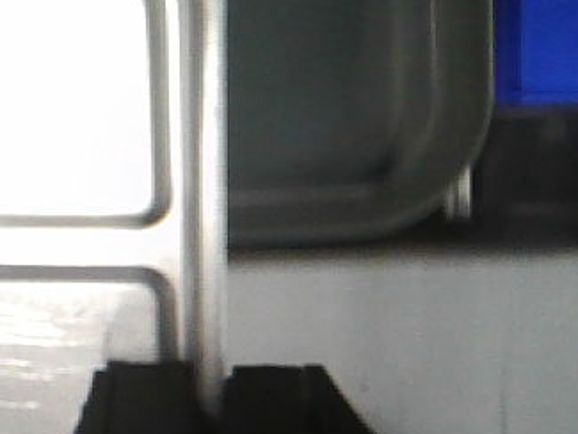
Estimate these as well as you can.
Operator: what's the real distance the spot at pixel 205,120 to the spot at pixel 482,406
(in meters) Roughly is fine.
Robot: 0.88 meters
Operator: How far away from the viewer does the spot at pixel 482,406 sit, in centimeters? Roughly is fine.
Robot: 95 centimeters
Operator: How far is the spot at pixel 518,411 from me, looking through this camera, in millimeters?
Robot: 947 millimeters
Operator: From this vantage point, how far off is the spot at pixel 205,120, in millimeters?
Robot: 126 millimeters
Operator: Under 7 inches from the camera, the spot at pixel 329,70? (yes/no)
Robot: no
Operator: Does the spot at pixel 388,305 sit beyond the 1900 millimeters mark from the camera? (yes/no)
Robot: no
